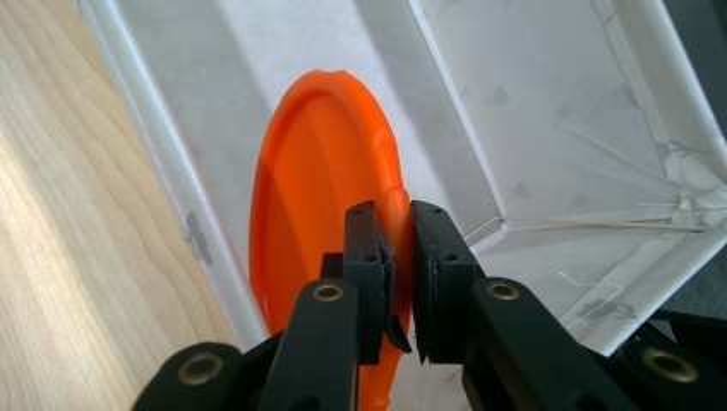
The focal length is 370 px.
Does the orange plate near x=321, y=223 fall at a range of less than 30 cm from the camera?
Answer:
Yes.
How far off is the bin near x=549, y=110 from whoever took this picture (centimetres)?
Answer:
30.5 cm, roughly.
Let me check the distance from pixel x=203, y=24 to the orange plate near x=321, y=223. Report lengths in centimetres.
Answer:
About 22.3 cm.
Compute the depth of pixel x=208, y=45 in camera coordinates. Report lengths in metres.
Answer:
I'd say 0.300 m.
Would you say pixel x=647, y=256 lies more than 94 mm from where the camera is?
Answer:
Yes.
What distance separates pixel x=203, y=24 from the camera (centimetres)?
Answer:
That's 30.0 cm.
